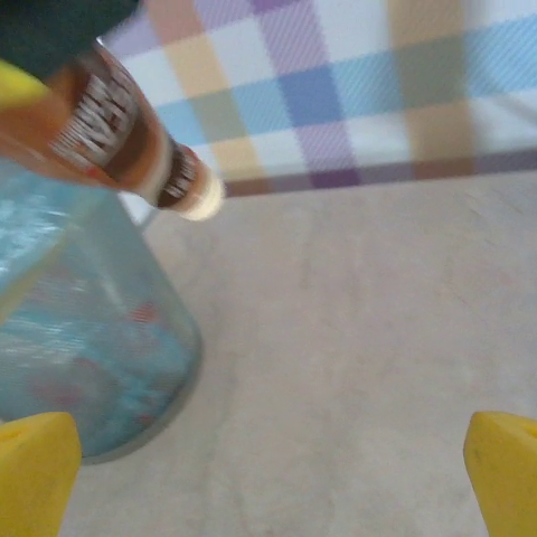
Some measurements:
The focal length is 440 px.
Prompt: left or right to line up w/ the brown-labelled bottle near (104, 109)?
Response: Left

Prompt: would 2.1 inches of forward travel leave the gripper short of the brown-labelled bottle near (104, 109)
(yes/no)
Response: Yes

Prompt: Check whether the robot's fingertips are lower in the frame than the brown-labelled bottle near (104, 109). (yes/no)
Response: Yes

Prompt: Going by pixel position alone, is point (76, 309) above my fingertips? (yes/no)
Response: Yes

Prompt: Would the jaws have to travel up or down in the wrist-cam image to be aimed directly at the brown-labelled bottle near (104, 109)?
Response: Up

